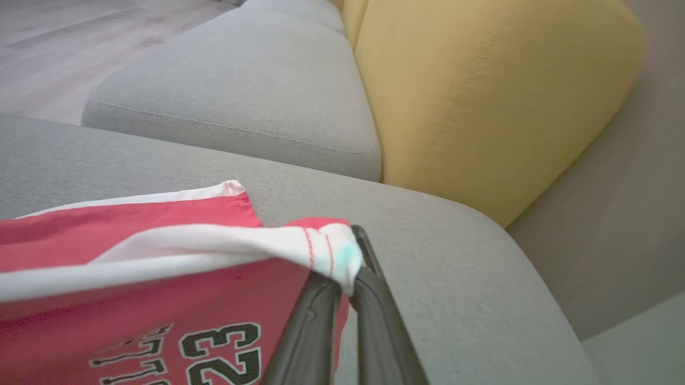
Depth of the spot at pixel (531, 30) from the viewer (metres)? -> 0.337 m
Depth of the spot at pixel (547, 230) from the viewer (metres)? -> 0.527 m
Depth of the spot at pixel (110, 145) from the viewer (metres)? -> 0.288 m
